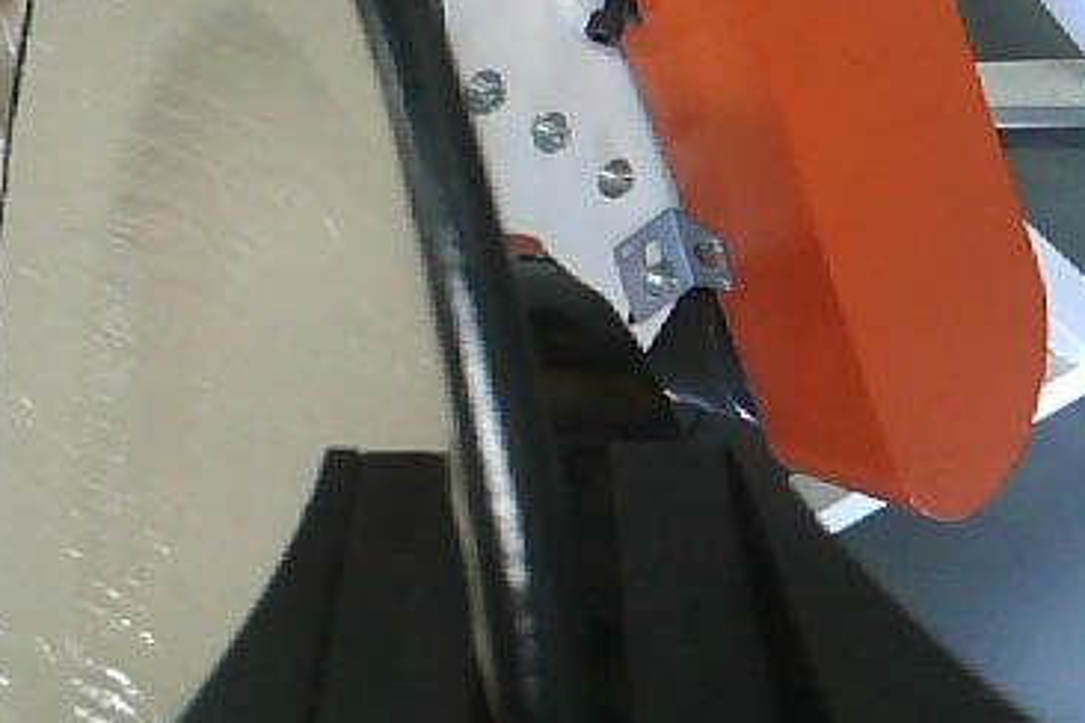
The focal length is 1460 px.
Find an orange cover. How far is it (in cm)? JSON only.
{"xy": [798, 63], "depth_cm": 59.0}
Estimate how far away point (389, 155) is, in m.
0.169
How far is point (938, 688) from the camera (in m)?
0.079
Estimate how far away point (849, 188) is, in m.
0.622
